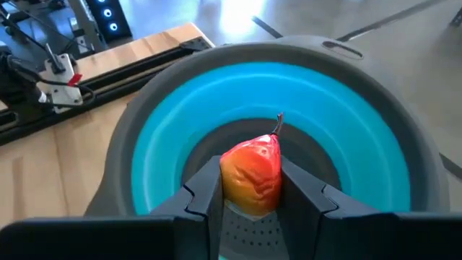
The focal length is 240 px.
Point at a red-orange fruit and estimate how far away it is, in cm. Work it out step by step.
Location: (251, 173)
Edge pixels: (220, 166), (281, 166)
Span in the image = 281 − 220 = 61 px
Actual span ≈ 2.3 cm
Distance from the camera = focal length × actual span / span in the image = 240 × 2.3 / 61 = 9.0 cm
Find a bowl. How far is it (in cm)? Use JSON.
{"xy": [166, 137], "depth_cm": 19.1}
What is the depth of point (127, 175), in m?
0.145
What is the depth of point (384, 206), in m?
0.149
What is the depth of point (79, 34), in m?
1.684
